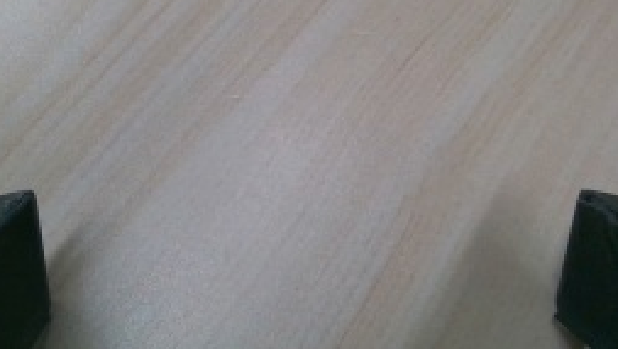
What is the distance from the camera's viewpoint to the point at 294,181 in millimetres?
110

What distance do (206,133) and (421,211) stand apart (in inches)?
1.87

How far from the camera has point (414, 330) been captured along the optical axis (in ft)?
0.33

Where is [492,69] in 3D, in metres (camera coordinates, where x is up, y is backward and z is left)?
(0.025, -0.129, -0.042)

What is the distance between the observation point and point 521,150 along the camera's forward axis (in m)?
0.12

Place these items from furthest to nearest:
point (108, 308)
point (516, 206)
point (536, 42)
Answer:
point (536, 42) → point (516, 206) → point (108, 308)

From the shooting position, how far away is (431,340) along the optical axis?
9.9 centimetres

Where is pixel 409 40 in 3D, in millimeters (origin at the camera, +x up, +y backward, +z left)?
(32, -130, -24)

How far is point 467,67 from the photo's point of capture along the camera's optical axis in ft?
0.42

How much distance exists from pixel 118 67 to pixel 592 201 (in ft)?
0.32

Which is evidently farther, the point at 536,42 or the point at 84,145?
the point at 536,42

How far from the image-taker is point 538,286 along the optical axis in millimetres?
106

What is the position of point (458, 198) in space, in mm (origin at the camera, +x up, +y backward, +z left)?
(-5, -113, -30)

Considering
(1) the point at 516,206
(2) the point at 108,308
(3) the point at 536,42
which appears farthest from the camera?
(3) the point at 536,42

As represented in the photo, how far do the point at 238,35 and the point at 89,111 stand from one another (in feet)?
0.13

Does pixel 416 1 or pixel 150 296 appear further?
pixel 416 1

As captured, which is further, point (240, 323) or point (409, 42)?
point (409, 42)

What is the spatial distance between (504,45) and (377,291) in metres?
0.07

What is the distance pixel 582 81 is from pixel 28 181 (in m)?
0.13

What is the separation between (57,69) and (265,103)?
0.05 m

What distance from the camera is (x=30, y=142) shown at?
0.348 feet

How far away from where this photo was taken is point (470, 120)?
122 mm

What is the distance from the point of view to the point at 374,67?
12.5cm
